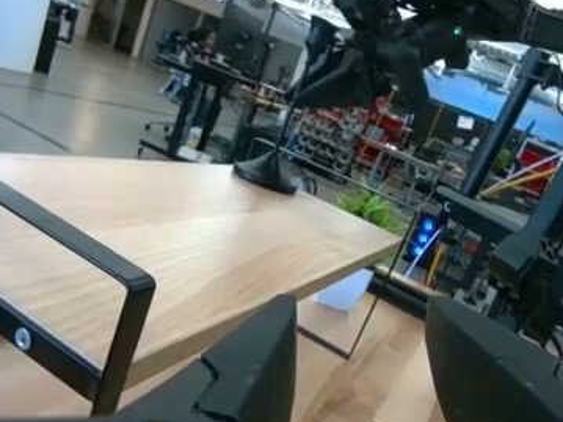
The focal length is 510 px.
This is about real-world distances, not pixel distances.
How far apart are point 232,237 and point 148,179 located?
0.10 meters

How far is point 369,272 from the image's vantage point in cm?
63.1

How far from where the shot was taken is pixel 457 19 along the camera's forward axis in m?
0.49

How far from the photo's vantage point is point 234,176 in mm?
502

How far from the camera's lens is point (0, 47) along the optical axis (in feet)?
12.17

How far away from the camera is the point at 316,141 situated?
3.55 m

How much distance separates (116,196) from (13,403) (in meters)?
0.16

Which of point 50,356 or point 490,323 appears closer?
point 490,323

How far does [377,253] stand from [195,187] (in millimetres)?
158

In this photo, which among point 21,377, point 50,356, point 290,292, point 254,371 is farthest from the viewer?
point 21,377

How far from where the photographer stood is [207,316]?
21.9 centimetres

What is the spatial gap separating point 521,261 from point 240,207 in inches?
18.35

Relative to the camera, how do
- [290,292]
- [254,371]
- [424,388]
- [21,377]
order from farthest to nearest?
1. [424,388]
2. [21,377]
3. [290,292]
4. [254,371]

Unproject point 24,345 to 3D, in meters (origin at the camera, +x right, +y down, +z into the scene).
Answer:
(-0.086, 0.045, 0.174)

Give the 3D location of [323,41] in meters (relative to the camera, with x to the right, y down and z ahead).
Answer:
(0.042, -0.164, 0.495)

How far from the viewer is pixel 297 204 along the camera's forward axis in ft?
1.57

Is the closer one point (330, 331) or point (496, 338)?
point (496, 338)

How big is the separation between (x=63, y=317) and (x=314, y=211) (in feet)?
1.03

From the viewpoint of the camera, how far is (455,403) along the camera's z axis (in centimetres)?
8.6

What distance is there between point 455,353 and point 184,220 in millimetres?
261

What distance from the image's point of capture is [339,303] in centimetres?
63.2

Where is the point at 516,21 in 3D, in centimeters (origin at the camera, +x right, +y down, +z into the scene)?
(24.9, -20.0, 52.3)

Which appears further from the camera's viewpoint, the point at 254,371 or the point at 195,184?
the point at 195,184
